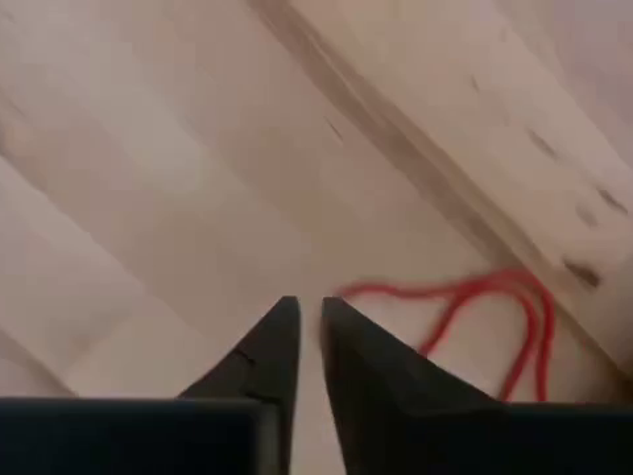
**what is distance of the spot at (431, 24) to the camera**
13 centimetres

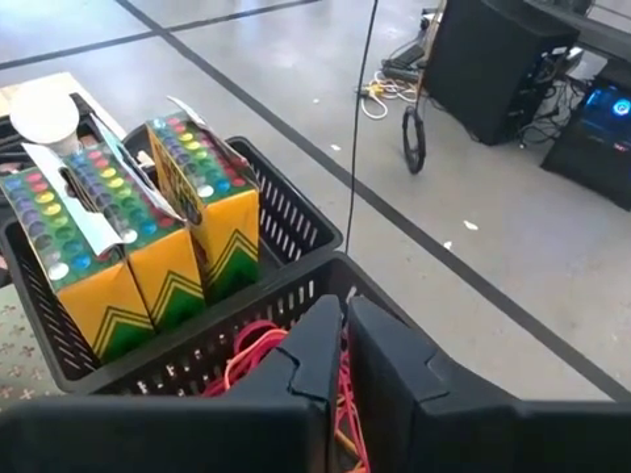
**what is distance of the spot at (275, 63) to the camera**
265 centimetres

